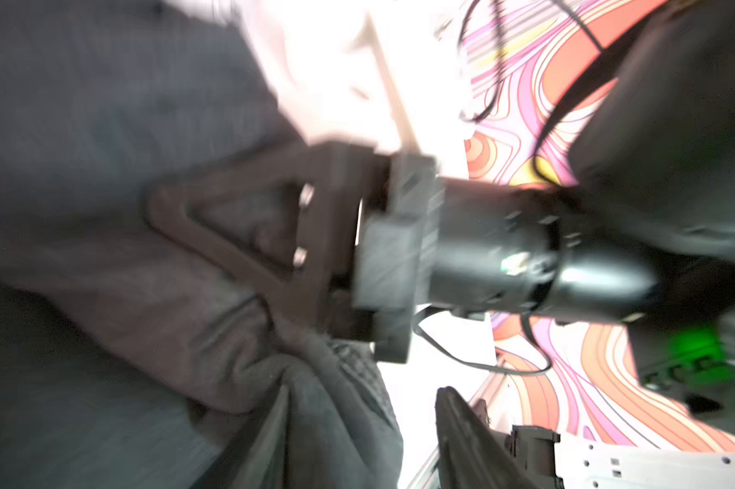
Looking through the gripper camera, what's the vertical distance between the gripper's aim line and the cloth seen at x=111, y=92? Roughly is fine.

up by 9cm

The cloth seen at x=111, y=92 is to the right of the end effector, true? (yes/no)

no

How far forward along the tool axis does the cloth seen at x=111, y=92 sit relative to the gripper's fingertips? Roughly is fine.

about 4cm

